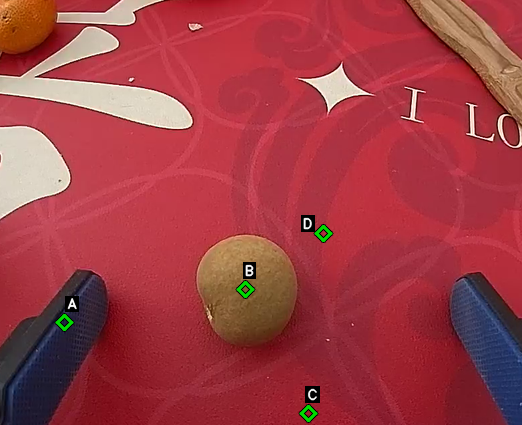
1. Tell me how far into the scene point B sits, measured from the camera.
roughly 9.6 centimetres
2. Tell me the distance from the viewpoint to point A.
roughly 8.7 centimetres
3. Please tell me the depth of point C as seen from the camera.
roughly 10.1 centimetres
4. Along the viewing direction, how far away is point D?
roughly 12.6 centimetres
